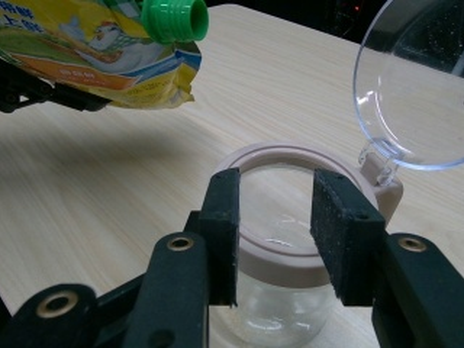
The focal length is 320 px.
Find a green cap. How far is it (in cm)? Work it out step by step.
Location: (174, 19)
Edges: (142, 21), (208, 21)
Apparent size = 208 - 142 = 66 px
Physical size ≈ 2.5 cm
Depth = focal length × physical size / apparent size = 320 × 2.5 / 66 = 12.1 cm
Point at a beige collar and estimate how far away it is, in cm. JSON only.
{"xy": [283, 257], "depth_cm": 12.4}
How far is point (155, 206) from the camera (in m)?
0.257
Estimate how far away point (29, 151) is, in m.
0.297
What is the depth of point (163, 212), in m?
0.253
